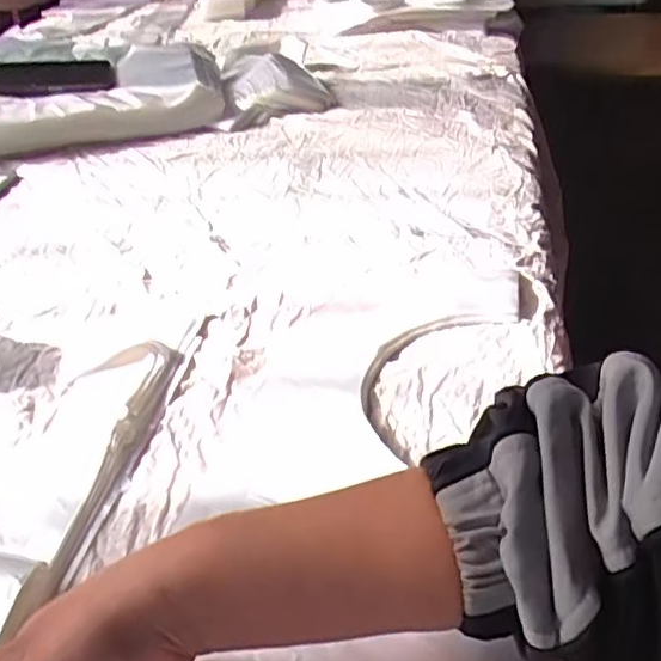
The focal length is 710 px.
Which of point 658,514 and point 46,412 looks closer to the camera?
point 658,514

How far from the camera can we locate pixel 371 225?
67.5 cm

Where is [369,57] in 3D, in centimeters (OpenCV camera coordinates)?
(6.1, -42.0, 108.4)

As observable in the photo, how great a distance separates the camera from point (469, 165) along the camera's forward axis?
766mm

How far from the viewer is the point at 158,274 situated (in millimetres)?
648

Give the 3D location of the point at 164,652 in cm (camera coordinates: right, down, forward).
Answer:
(-6.9, 13.3, 29.9)

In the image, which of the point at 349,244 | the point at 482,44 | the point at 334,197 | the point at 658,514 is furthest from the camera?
the point at 482,44

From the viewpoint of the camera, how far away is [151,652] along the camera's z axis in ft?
0.975

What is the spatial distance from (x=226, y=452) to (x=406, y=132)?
50.5 centimetres

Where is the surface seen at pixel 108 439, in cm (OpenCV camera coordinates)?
(-14.8, 7.2, 47.6)

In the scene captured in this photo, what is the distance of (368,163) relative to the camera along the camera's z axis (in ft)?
2.603

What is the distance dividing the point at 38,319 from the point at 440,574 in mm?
447

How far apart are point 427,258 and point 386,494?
1.164 ft

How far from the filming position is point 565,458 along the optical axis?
285 mm

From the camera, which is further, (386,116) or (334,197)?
(386,116)

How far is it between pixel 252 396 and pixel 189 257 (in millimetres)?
203

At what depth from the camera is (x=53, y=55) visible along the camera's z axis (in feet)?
3.223

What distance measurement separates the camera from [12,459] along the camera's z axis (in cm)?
48.5

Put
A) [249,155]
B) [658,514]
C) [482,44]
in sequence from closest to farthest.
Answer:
1. [658,514]
2. [249,155]
3. [482,44]

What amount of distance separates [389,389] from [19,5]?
4.931 ft

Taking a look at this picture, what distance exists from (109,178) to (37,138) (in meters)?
0.129

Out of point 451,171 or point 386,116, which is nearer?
point 451,171

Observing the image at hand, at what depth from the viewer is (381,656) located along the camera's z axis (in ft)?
1.166
